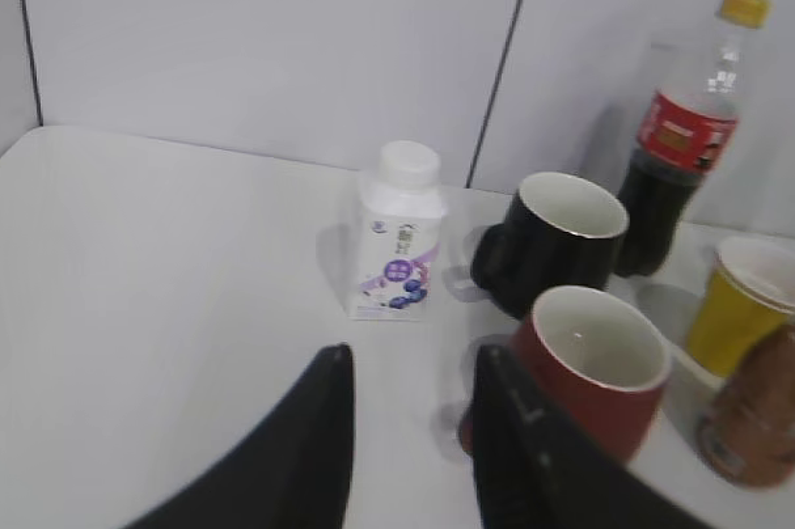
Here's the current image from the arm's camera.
Should a person facing the camera turn left to look at the red cup? -> Yes
If paint floods the photo upward from the bottom, does the handle stay clear of it longer than the red cup? -> Yes
Is the gripper's right side, from the camera's view, the side facing the red cup? -> Yes
To close the sideways distance to the handle, should the arm shift left or right as seen by the wrist camera? -> Right
